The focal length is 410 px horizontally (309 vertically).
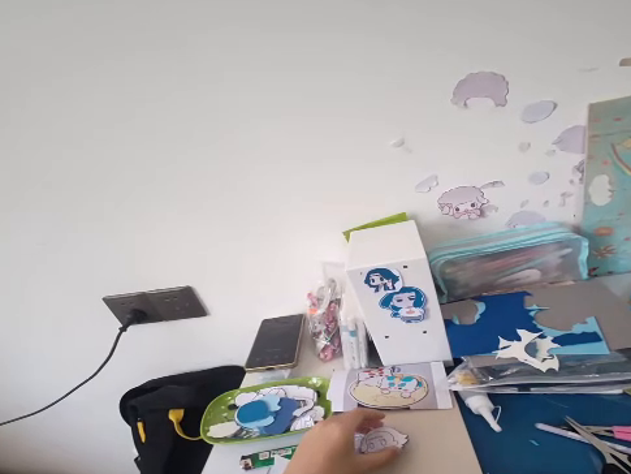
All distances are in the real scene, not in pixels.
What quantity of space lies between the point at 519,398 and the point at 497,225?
1.127 feet

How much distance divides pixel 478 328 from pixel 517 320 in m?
0.047

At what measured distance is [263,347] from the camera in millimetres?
635

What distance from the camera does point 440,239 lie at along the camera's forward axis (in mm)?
658

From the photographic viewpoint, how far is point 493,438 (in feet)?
1.239

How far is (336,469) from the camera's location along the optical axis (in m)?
0.276

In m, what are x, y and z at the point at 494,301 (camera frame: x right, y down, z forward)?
(0.240, 0.114, 0.528)

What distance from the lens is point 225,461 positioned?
0.427 metres

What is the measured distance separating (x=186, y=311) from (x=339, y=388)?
428mm

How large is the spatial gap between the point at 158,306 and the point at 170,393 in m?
0.224

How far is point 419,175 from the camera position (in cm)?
61.9

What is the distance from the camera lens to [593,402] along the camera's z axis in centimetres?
40.6

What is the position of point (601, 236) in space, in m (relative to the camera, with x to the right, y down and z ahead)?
(0.436, 0.000, 0.618)

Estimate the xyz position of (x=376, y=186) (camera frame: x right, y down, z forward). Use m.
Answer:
(0.091, -0.093, 0.633)

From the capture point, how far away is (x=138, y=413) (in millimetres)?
773

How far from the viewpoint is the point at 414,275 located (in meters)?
0.462
